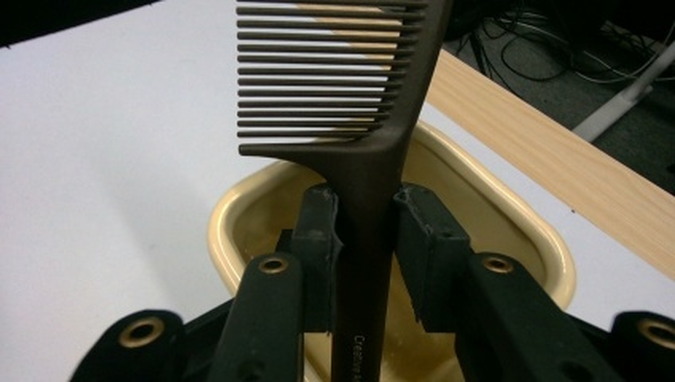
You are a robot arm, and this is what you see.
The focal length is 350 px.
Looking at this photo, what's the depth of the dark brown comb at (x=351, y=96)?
3.7 inches

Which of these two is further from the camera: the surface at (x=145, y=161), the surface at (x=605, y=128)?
The surface at (x=605, y=128)

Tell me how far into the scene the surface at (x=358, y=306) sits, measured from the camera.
3.9 inches

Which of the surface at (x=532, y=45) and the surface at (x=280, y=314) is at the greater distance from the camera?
The surface at (x=532, y=45)

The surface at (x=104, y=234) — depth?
8.2 inches

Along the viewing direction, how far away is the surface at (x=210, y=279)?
7.7 inches

